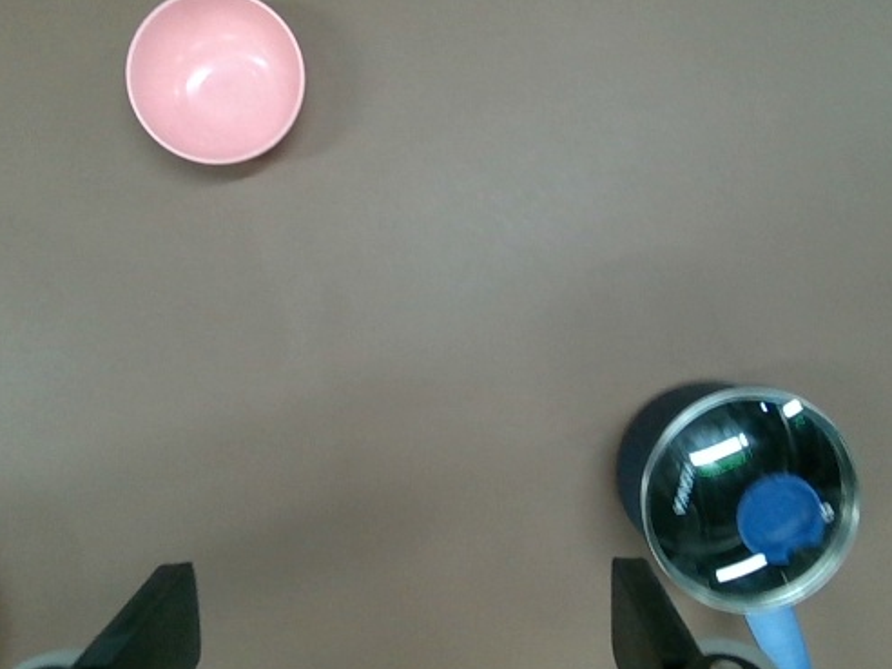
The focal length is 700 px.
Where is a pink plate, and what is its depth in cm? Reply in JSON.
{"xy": [216, 78], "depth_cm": 55.9}
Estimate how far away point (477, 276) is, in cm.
60.0
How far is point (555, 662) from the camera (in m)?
0.612
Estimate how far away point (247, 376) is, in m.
0.593
